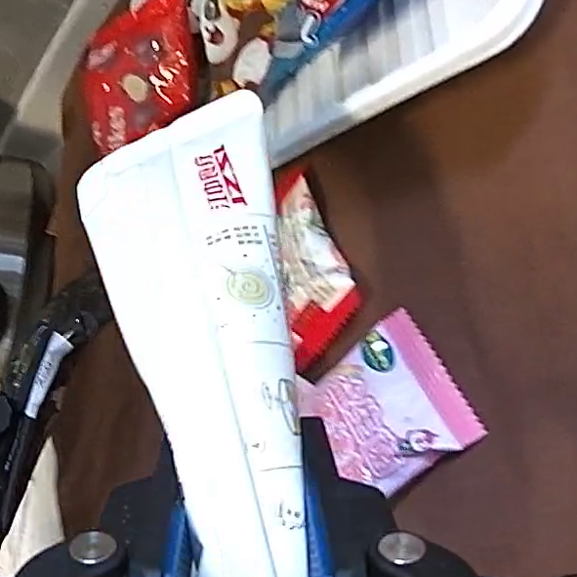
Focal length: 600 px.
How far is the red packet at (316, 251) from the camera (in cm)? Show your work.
Physical size ≈ 6.0 cm
Edge pixels: (308, 184), (328, 345)
Size in the image = √((328 - 308)² + (345 - 184)²) = 162 px
Distance from the camera = focal length · physical size / size in the image = 600 · 6.0 / 162 = 22.2 cm
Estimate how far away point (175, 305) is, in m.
0.103
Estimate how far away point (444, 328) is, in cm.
16.2
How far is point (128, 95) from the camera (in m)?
0.291
